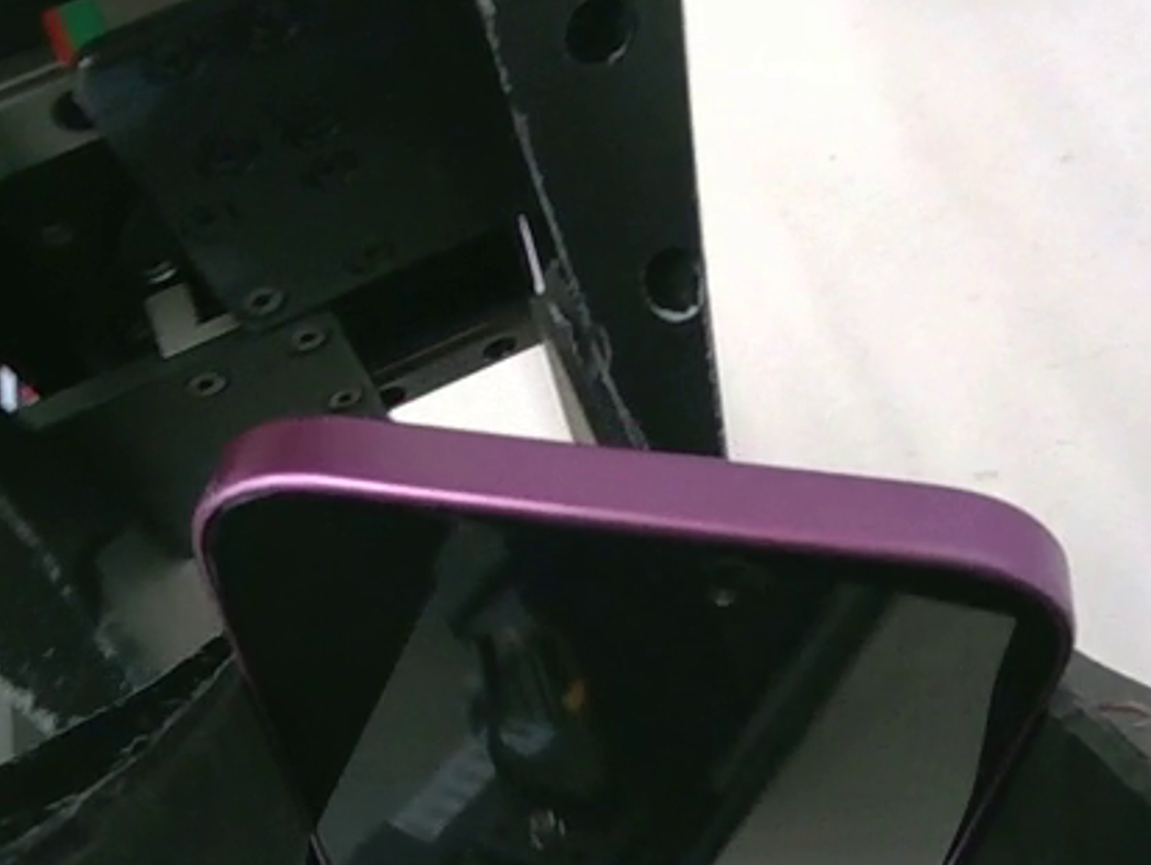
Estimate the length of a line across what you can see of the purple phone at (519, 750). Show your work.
Actual size ≈ 6.7 cm
Edge pixels: (268, 719), (979, 809)
Size in pixels = √((979 − 268)² + (809 − 719)²) = 717 px
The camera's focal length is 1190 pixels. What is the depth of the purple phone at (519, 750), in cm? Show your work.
Distance = focal length × actual size / size in pixels = 1190 × 6.7 / 717 = 11.1 cm
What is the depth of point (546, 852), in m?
0.12
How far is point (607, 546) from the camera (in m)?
0.09
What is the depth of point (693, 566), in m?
0.09
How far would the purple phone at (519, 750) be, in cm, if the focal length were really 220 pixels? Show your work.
Distance = focal length × actual size / size in pixels = 220 × 6.7 / 717 = 2.1 cm
